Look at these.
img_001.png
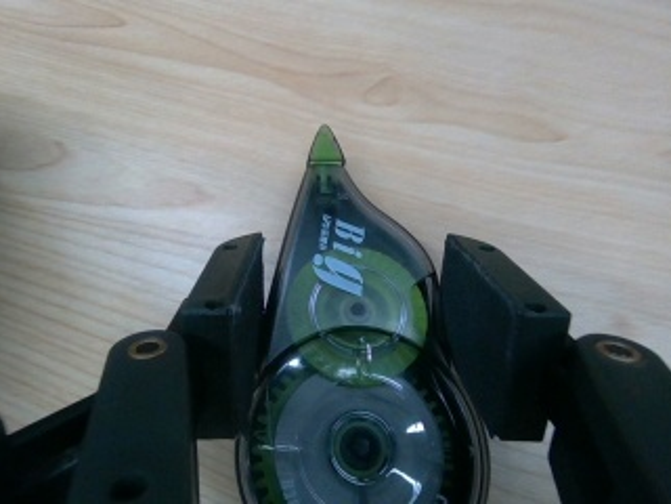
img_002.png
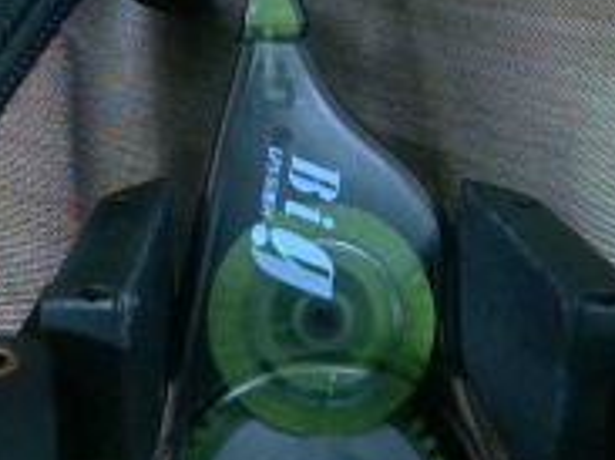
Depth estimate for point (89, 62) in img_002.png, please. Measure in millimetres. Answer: 147 millimeters.
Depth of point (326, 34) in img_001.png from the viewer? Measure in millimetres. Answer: 168 millimeters.
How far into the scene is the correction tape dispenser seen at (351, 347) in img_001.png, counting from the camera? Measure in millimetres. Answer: 79 millimeters.
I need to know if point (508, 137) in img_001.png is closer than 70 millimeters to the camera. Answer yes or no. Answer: No.
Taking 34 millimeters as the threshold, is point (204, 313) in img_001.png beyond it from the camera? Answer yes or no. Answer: Yes.
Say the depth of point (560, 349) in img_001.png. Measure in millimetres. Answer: 72 millimeters.
